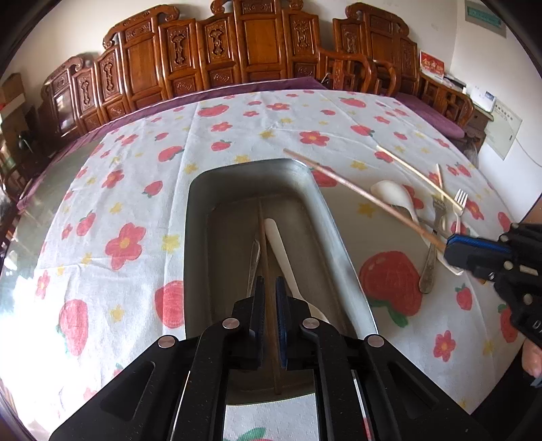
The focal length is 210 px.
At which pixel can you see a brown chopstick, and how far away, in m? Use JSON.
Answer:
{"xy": [264, 246], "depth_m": 0.209}

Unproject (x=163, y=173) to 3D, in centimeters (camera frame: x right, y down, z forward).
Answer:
(-17.5, -9.4, 29.9)

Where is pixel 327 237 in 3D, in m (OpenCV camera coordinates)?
(0.050, 0.006, 0.181)

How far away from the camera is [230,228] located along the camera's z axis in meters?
0.228

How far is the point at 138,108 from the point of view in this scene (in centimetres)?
92.0

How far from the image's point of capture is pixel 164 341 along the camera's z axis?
63 millimetres

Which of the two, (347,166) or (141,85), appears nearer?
(347,166)

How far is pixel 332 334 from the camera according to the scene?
2.76 inches

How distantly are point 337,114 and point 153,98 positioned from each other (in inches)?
43.70

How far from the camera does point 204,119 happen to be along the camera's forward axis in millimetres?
410

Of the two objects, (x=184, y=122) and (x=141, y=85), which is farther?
(x=141, y=85)

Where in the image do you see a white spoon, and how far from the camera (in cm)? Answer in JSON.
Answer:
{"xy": [281, 251], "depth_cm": 20.1}

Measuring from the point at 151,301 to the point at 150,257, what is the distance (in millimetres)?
53

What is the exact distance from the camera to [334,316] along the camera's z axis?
0.170 m

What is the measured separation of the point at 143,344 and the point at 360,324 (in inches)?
7.68

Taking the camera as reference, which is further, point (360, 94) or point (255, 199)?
point (360, 94)

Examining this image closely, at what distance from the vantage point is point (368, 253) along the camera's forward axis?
20.5 centimetres

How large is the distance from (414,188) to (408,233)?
0.328ft

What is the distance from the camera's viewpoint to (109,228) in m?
0.238
